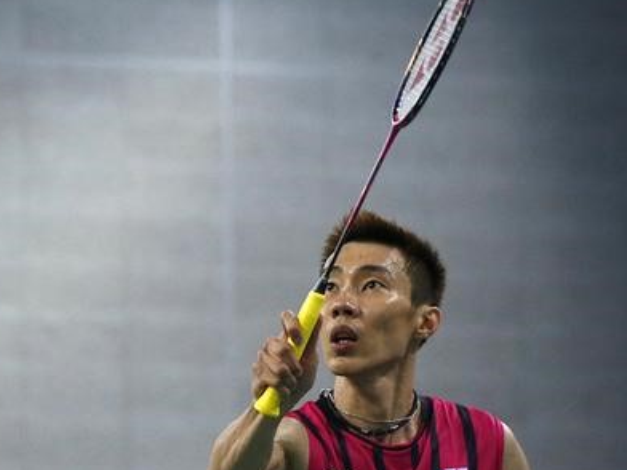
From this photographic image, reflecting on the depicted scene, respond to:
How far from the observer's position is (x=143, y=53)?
1169 centimetres

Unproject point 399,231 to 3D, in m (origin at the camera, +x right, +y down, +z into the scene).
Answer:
(0.18, -0.01, 7.21)

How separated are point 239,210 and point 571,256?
1307 millimetres

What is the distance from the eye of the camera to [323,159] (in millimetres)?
11897

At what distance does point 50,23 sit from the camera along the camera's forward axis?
38.0ft

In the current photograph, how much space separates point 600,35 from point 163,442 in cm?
244

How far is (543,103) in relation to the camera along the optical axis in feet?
40.4

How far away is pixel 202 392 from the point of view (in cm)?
1143

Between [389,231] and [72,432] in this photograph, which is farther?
[72,432]

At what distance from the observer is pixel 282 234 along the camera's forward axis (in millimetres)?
11759

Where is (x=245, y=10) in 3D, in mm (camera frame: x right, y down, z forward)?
(-241, -797, 11910)

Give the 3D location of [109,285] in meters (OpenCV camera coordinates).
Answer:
(-0.69, 0.17, 11.41)

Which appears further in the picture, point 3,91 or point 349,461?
point 3,91

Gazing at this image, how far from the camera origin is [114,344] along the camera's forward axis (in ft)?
37.3

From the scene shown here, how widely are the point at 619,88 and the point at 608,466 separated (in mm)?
1446

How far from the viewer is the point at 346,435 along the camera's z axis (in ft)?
22.7

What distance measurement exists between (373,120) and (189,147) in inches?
28.4

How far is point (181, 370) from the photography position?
11.5 metres

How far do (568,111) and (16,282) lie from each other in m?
2.30

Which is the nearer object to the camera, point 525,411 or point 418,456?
point 418,456

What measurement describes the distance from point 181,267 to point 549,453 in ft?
4.94
